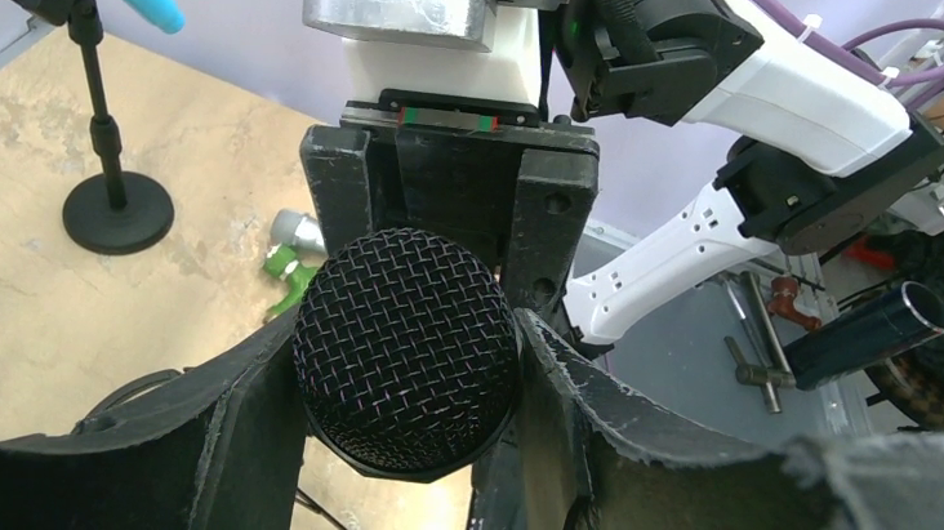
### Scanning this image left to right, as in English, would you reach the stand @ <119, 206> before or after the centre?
before

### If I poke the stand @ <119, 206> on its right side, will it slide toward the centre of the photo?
no

